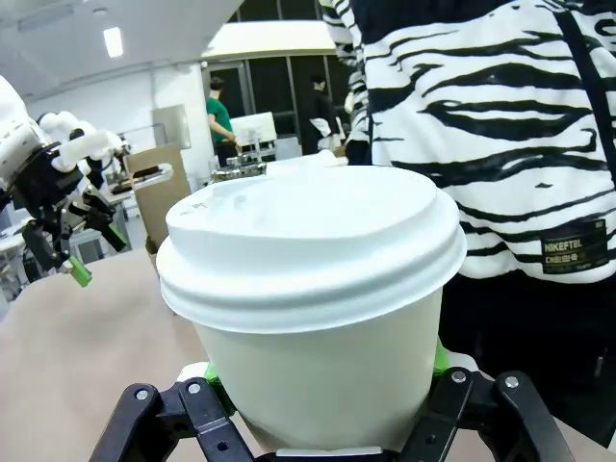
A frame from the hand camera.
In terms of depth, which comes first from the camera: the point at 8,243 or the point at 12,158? the point at 12,158
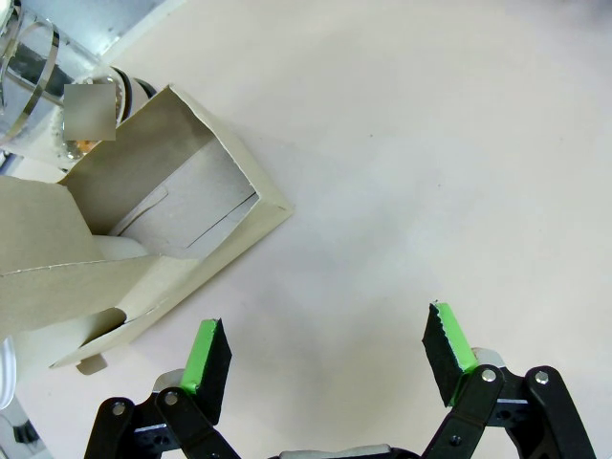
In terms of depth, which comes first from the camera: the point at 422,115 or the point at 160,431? the point at 160,431
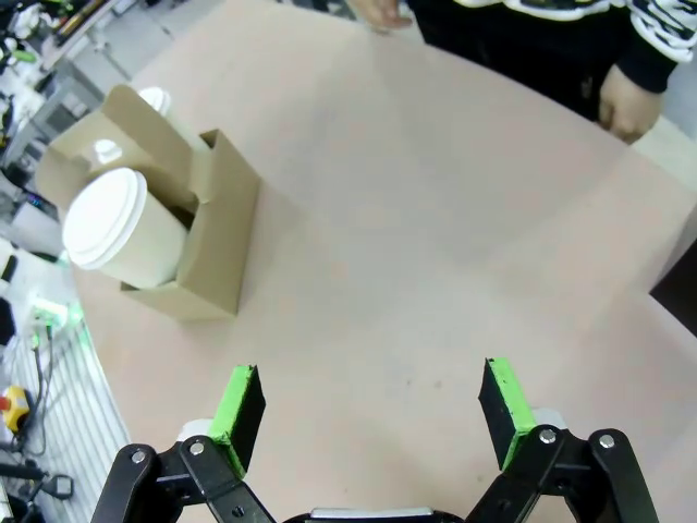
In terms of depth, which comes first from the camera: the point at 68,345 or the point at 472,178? the point at 472,178
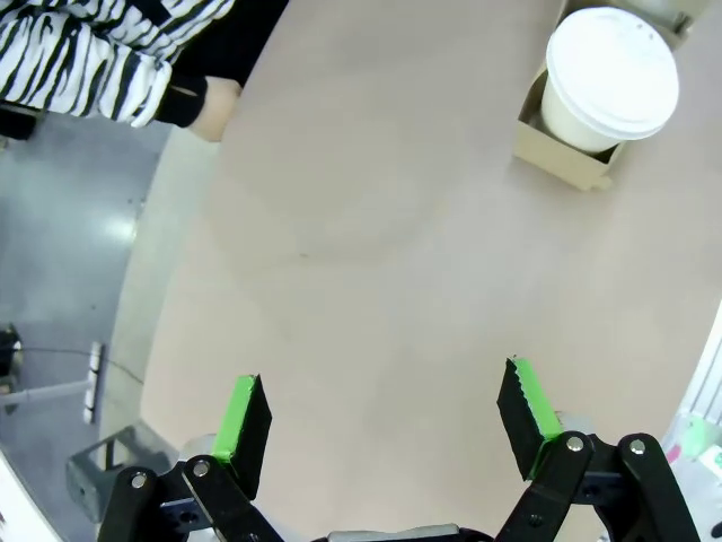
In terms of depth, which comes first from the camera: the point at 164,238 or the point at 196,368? the point at 196,368
